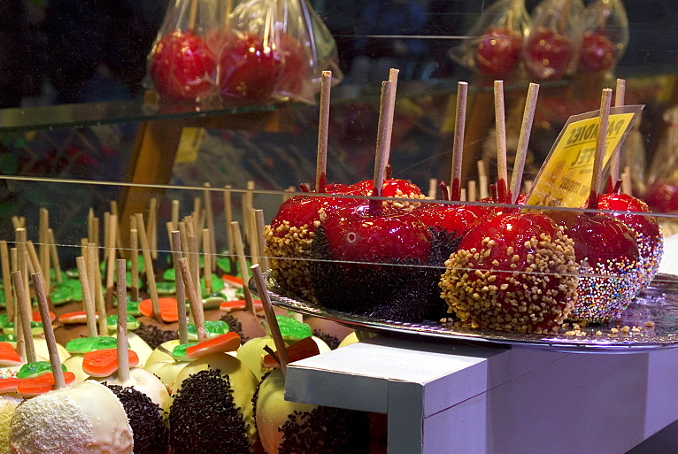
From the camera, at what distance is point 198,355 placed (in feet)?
3.49

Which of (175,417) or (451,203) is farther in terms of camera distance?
(175,417)

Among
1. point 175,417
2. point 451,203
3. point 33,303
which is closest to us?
point 451,203

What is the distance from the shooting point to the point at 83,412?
92 cm

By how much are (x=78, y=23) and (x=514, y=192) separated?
0.46 metres

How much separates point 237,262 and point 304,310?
2.63 feet

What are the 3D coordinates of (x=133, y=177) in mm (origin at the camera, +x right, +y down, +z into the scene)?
(-190, -46, 906)

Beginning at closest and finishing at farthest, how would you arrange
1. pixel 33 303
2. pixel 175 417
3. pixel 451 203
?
pixel 451 203, pixel 175 417, pixel 33 303

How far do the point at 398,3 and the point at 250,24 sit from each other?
413mm

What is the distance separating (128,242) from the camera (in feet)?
2.90

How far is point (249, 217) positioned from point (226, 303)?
713mm

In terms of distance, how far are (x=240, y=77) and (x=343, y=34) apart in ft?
0.98

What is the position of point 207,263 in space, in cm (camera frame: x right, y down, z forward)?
(-20, 5, 146)

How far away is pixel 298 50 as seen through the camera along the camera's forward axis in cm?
133

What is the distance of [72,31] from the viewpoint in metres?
0.98

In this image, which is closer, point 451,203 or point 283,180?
point 451,203

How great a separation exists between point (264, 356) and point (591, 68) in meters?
0.47

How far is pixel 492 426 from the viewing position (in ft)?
2.82

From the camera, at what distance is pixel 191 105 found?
1257mm

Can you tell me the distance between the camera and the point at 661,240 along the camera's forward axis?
3.01 feet

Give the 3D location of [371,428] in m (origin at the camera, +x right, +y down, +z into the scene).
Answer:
(0.04, 0.23, 1.13)

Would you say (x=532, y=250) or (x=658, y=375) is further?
(x=658, y=375)

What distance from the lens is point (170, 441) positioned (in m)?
1.02
